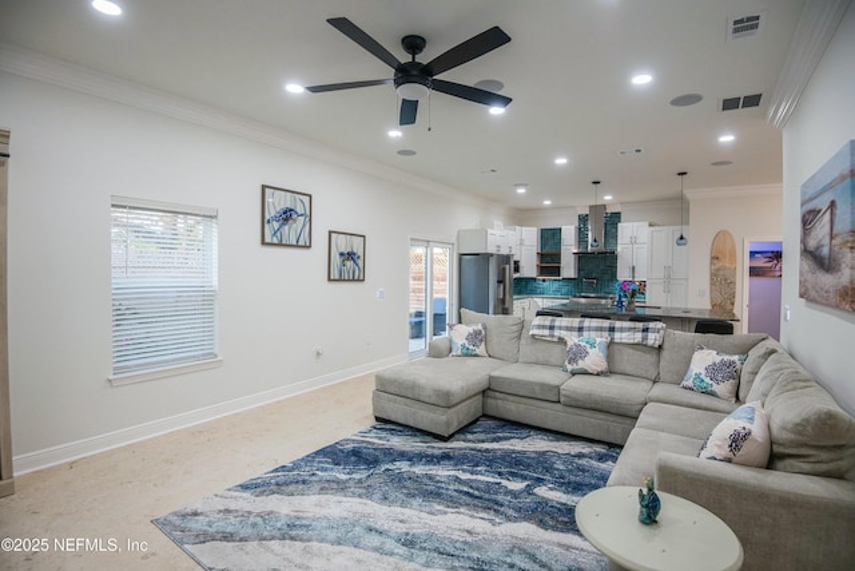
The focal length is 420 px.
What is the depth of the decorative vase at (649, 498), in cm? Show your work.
Edge pixels: (648, 477), (650, 525)
True size: about 17.2 cm
Apparent size = sqrt((650 - 648)^2 + (525 - 477)^2) = 48 px
Distance from the camera = focal length * true size / apparent size = 420 * 17.2 / 48 = 150.5 cm
